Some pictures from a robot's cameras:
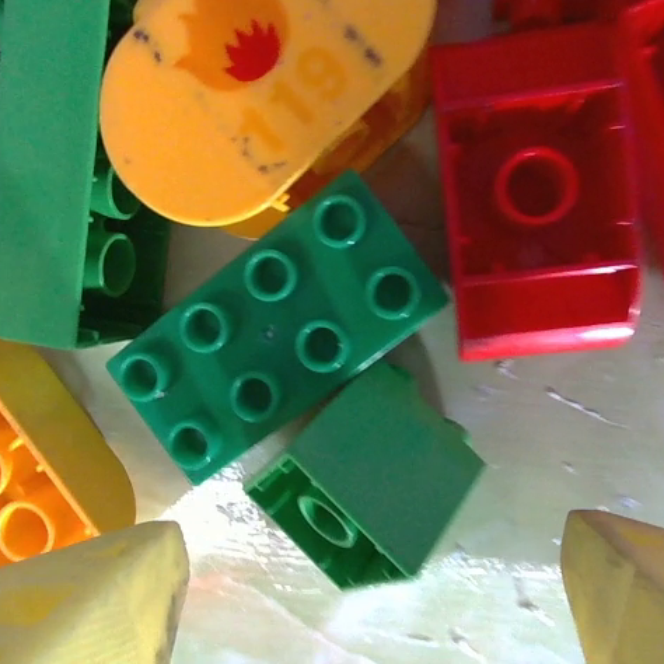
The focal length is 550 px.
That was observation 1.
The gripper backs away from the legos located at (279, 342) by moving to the right.
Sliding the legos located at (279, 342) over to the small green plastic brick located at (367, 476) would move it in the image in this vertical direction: down.
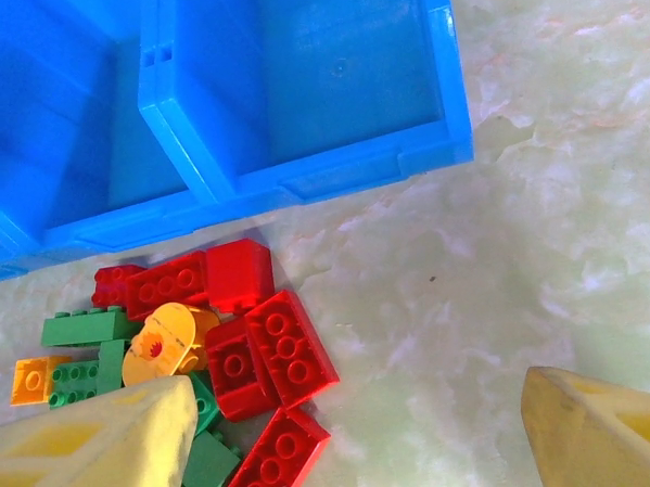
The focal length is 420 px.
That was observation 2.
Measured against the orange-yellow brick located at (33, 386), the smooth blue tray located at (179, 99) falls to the right in the image.
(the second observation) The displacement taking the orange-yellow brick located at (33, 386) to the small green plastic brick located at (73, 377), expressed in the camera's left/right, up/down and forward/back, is 3.7 centimeters to the right, 1.1 centimeters up and 1.2 centimeters back.
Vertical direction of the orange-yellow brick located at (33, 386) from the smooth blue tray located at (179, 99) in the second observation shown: down
